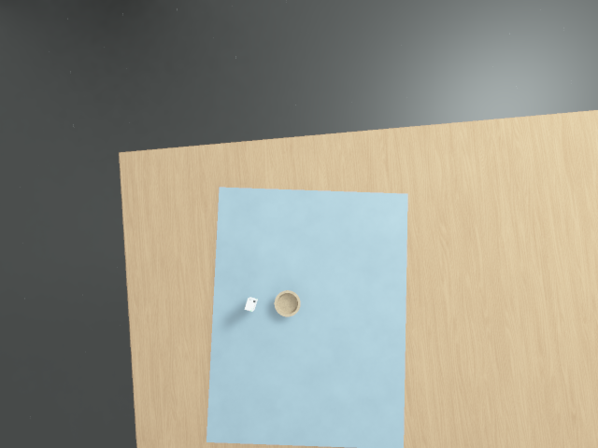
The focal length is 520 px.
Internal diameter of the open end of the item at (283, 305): 1.6 in
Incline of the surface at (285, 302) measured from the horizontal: 1 deg
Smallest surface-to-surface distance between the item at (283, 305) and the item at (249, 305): 1.3 in
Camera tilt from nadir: 5 deg
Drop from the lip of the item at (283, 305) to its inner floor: 0.5 in
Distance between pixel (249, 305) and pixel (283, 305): 3.1 in
